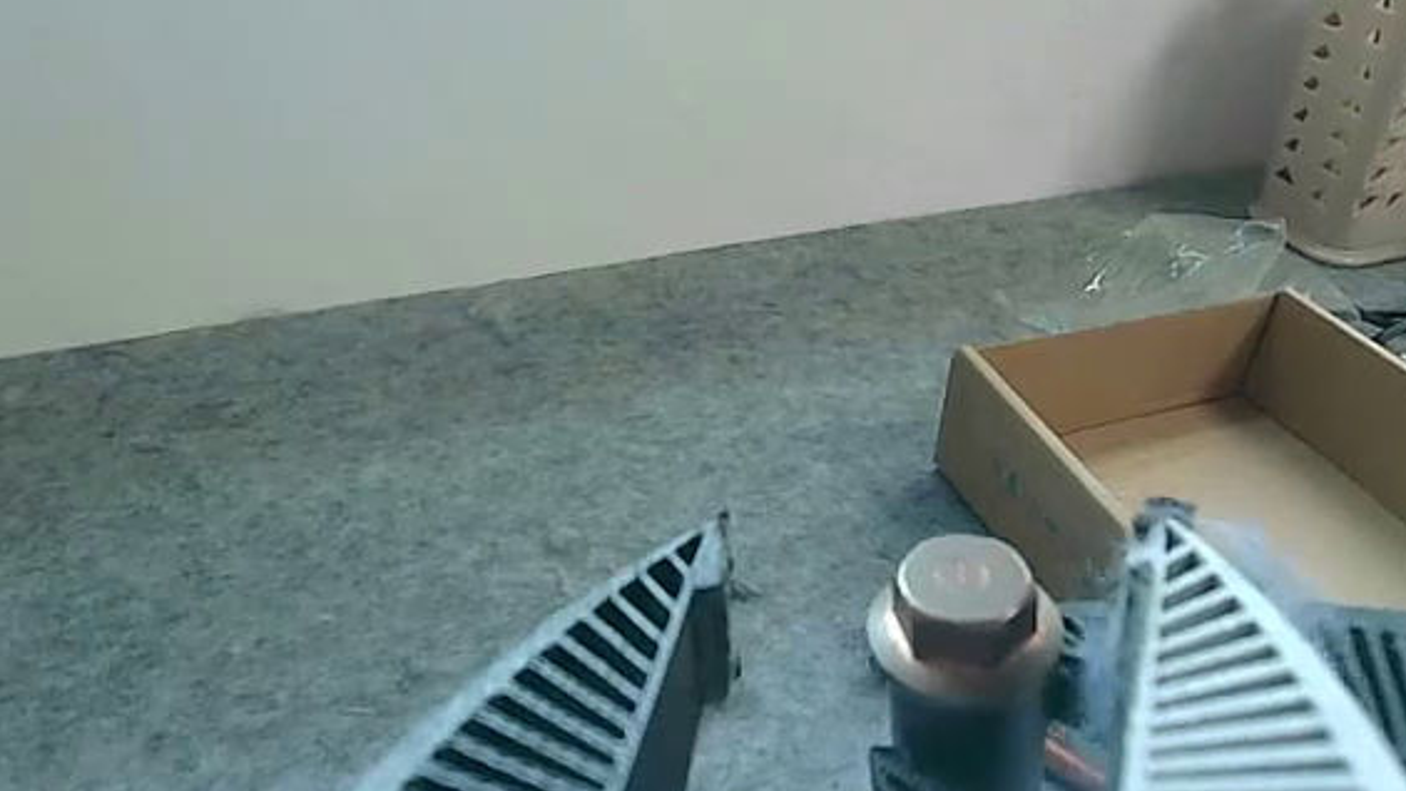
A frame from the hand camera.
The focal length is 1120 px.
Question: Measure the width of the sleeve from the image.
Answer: 0.019 metres

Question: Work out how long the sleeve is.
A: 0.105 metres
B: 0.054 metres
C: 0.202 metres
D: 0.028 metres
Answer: D: 0.028 metres

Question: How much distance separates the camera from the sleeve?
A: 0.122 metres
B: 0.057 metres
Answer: A: 0.122 metres

